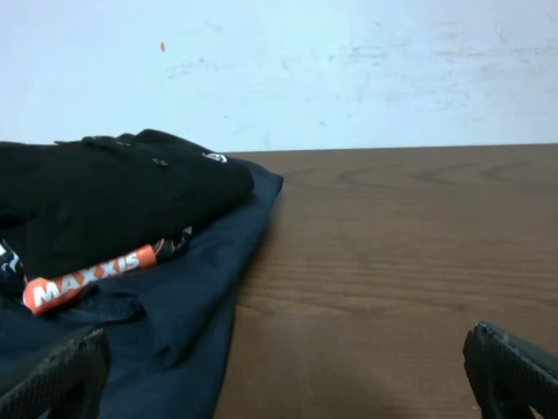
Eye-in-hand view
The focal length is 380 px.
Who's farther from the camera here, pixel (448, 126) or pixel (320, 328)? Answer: pixel (448, 126)
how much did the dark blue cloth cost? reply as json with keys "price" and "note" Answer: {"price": null, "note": "can't tell the price from the photo"}
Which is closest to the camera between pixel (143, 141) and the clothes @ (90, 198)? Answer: clothes @ (90, 198)
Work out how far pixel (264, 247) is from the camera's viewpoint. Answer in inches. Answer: 15.6
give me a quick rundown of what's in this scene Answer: some dark fabric, black and navy, is heaped on the left side of a brown wood-grain surface, with an orange and black printed item among it. the right side of the surface is mostly clear, and there's a scuffed whitish area behind it. two dark gripper fingers poke in at the bottom corners.
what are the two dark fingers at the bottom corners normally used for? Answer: gripping and picking things up
